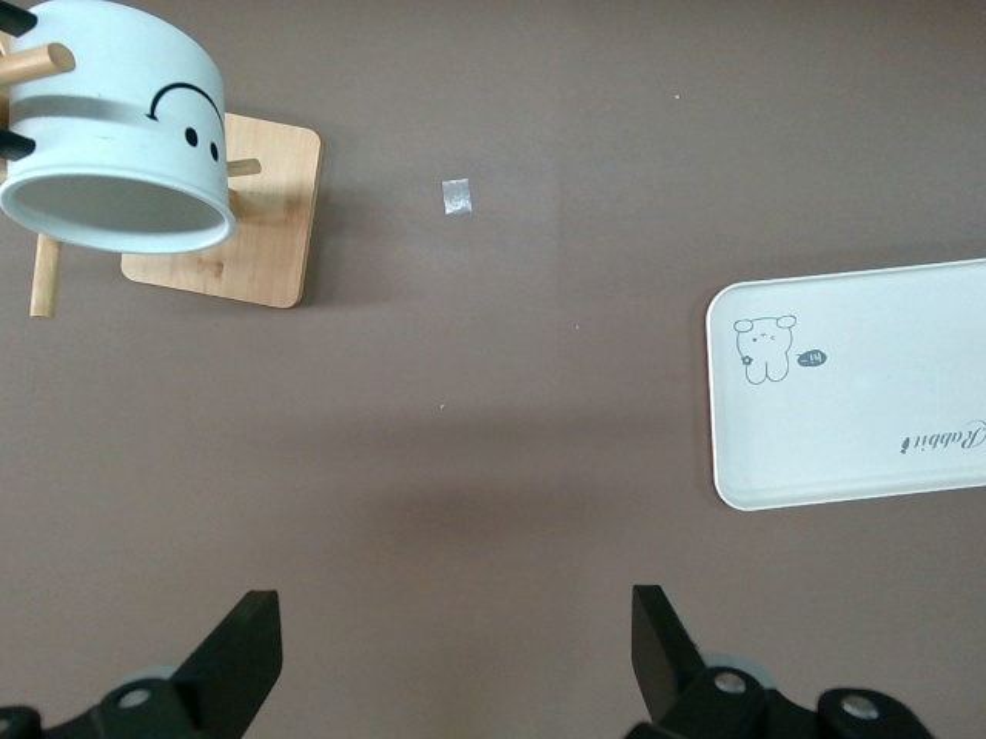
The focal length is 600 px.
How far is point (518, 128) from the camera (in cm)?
53.0
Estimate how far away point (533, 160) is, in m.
0.53
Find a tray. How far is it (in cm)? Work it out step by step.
Position in the image: (848, 377)
Opposite edges: (840, 275), (862, 497)
Size in pixels = √((862 − 840)² + (497 − 275)²) = 223 px
Real size ≈ 21.6 cm
Depth = focal length × real size ÷ size in pixels = 600 × 21.6 ÷ 223 = 58.1 cm
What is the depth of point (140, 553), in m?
0.57
